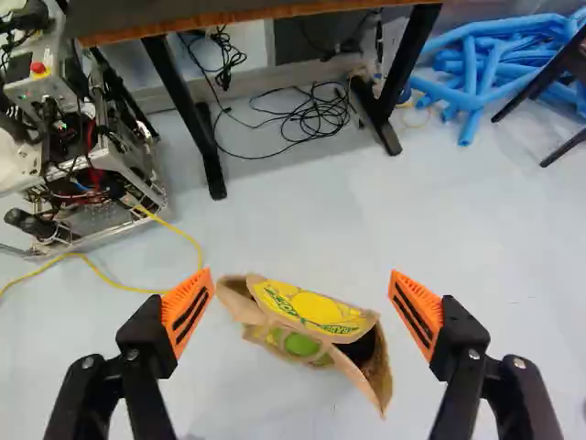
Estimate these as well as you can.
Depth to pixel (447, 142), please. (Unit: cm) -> Depth: 116.6 cm.
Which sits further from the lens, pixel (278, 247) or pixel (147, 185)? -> I think pixel (278, 247).
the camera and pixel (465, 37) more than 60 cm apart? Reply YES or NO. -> YES
